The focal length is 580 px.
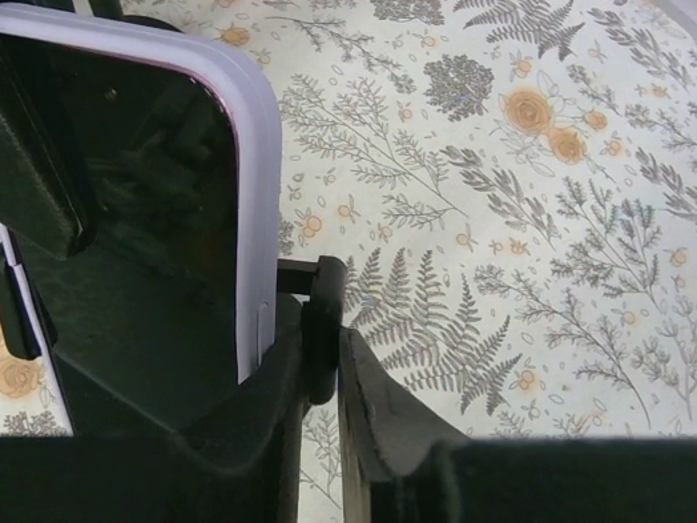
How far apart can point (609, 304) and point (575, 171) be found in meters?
0.107

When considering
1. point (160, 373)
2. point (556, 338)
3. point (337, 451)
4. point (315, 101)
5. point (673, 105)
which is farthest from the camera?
point (673, 105)

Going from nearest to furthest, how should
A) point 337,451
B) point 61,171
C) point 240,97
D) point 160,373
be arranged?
1. point 240,97
2. point 61,171
3. point 160,373
4. point 337,451

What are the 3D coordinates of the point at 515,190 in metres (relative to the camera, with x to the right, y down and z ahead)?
(0.126, -0.053, 0.442)

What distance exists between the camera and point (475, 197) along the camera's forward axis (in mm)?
435

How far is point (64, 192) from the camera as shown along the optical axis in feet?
0.387

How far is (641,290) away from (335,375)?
0.365 metres

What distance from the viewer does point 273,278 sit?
0.114 metres

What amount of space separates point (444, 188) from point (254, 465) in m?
0.389

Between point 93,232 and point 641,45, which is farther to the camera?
point 641,45

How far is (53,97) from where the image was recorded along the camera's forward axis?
109 millimetres

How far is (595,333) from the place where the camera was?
417 millimetres

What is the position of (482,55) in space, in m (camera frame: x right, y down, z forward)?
(0.109, -0.168, 0.476)

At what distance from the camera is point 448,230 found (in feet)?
1.388

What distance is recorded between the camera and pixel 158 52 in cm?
9.3

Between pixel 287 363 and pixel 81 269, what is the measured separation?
5.7 centimetres

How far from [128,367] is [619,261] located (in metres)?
0.392

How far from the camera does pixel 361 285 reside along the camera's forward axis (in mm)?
400

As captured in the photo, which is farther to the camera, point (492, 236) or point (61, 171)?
point (492, 236)

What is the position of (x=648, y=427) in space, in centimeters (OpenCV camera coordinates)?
(20.8, 11.5, 40.2)

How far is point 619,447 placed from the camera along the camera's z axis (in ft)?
0.112

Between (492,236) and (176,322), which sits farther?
(492,236)

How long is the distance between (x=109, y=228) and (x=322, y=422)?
272 mm
